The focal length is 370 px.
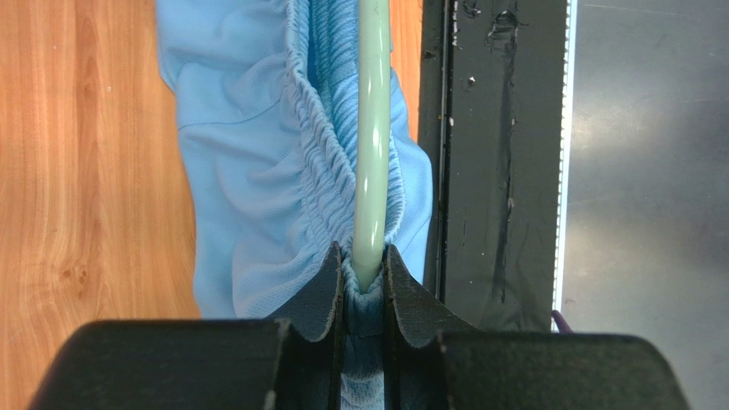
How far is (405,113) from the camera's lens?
31.8 centimetres

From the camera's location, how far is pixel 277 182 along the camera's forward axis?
0.25 meters

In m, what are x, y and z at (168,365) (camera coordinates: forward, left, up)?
(0.032, 0.017, -0.014)

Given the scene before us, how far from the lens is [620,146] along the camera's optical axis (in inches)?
14.98

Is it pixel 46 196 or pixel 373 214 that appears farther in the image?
pixel 46 196

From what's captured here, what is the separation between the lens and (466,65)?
34.1 centimetres

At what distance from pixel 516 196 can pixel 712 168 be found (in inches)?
9.77

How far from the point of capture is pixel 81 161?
280 mm

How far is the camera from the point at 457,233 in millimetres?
350

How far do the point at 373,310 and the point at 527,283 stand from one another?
297mm

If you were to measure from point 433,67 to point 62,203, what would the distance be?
32.6 cm

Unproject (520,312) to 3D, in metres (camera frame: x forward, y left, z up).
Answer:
(0.365, -0.149, -0.104)

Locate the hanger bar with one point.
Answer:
(373, 128)

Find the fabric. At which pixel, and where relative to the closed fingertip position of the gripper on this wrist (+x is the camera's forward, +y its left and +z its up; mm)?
[365, 310], offset (-35, 0, -13)

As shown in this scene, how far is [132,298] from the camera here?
0.961ft

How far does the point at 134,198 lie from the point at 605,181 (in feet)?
1.44

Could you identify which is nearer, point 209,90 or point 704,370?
point 209,90

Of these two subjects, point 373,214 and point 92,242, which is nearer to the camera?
point 373,214

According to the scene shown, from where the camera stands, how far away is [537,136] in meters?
0.36

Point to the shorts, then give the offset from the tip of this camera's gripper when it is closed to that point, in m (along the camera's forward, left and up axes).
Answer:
(248, 171), offset (0.117, 0.087, 0.045)
